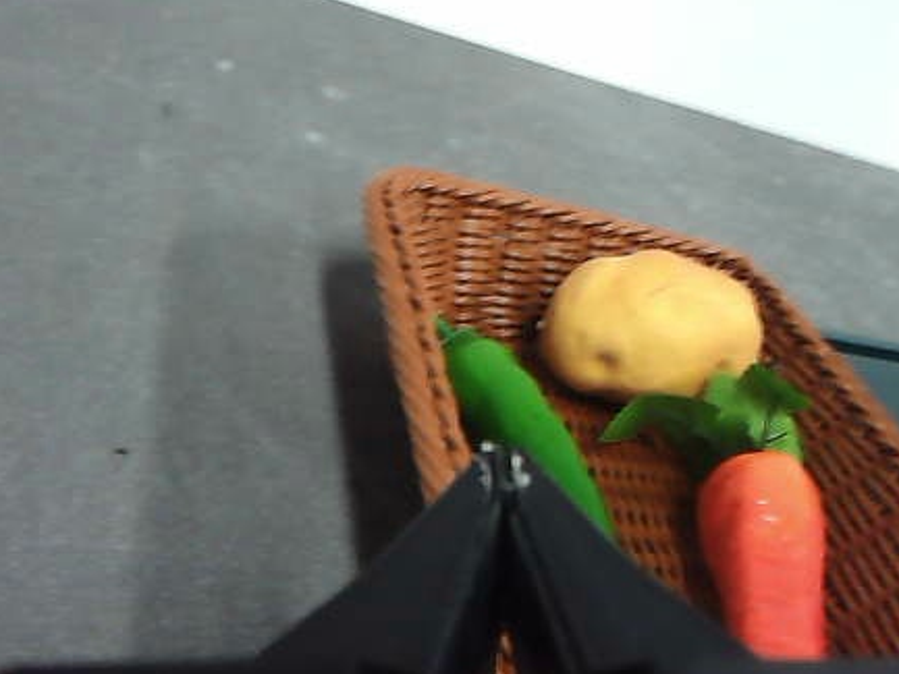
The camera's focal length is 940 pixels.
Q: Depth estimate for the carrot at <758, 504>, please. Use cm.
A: About 30.4cm from the camera.
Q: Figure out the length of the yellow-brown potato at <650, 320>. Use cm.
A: It measures roughly 8.8cm.
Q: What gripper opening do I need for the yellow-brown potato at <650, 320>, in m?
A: I'd estimate 0.056m.
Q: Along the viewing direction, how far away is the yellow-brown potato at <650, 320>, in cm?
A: Close to 35.1cm.
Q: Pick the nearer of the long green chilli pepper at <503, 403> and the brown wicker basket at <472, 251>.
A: The long green chilli pepper is closer.
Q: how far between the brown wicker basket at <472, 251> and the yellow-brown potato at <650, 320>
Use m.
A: Best guess: 0.084m.
